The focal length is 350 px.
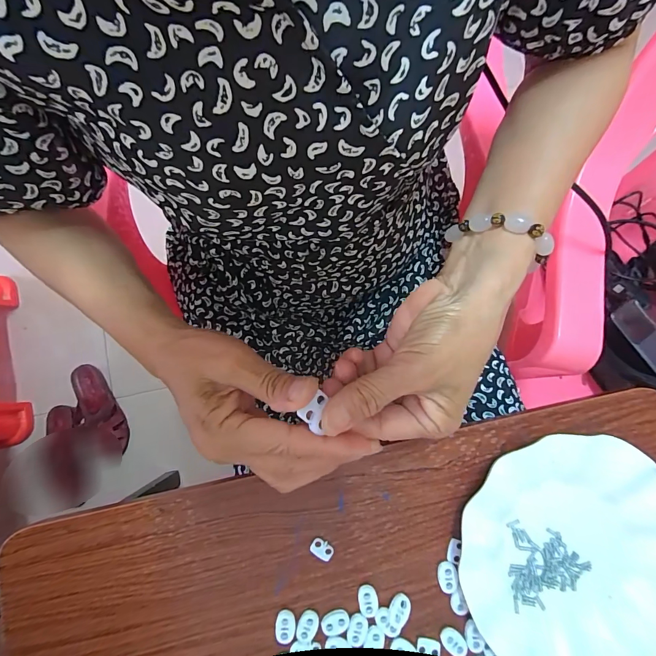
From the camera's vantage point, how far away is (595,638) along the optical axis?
27.7 centimetres

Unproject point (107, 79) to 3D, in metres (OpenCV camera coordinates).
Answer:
(-0.097, -0.110, 0.153)

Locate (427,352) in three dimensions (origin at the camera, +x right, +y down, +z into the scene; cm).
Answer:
(5.1, 1.3, 17.9)

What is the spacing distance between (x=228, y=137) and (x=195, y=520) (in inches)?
11.39

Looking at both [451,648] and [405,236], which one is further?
[405,236]

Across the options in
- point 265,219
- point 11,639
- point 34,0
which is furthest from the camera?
point 11,639

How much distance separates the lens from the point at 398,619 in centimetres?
27.5

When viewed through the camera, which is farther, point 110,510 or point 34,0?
point 110,510

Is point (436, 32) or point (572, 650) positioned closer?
point (436, 32)

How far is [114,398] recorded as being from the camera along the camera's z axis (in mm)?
803

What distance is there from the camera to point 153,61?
0.500 feet

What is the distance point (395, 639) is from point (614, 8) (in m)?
0.45

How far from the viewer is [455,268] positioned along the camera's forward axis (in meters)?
0.21

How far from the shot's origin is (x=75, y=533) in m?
0.29

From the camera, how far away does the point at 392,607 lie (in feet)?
0.91

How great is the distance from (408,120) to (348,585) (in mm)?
338

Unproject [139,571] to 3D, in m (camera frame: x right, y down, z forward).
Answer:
(-0.156, 0.201, 0.287)

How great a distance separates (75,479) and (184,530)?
61.5 centimetres

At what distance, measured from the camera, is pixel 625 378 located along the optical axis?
494 millimetres

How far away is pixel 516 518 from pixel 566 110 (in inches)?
12.18

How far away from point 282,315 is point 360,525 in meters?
0.24

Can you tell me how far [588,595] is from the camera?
28.5 cm

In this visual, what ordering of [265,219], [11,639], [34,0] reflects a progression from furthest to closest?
1. [11,639]
2. [265,219]
3. [34,0]
